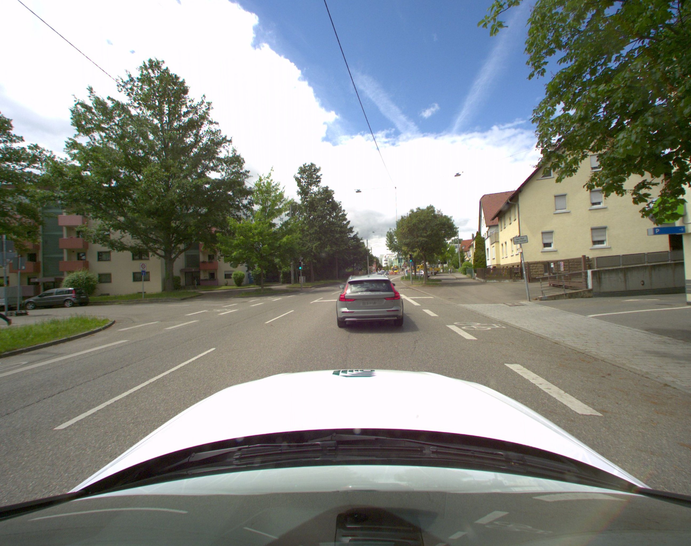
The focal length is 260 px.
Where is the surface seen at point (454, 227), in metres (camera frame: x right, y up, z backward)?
(9.84, 4.05, -24.31)

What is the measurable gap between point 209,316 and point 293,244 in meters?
14.7

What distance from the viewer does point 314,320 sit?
29.0 ft

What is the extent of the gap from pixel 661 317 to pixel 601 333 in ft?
10.0

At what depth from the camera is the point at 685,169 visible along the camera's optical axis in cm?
454

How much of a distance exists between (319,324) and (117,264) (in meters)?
37.4

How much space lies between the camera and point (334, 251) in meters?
46.2

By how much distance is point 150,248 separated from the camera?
27.0 meters

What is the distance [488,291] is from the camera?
53.7ft

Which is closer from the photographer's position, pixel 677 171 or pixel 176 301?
pixel 677 171

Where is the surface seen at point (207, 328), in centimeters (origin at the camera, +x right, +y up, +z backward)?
(-479, -188, -865)

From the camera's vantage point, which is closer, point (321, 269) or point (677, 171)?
point (677, 171)

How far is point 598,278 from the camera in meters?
12.1

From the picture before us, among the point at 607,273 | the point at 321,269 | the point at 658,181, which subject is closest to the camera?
the point at 658,181

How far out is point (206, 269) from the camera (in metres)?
40.4

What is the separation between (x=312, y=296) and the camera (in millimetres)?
20209

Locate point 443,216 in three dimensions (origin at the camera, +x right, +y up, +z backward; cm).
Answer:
(866, 504, -2397)

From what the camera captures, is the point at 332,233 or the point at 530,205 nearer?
the point at 530,205

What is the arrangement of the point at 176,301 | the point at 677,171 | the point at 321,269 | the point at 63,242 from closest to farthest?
the point at 677,171, the point at 176,301, the point at 63,242, the point at 321,269

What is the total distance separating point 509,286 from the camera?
1903 cm

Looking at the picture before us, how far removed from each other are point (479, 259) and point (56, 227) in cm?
5594

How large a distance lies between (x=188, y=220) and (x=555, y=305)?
26133 mm

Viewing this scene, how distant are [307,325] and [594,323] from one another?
799 cm
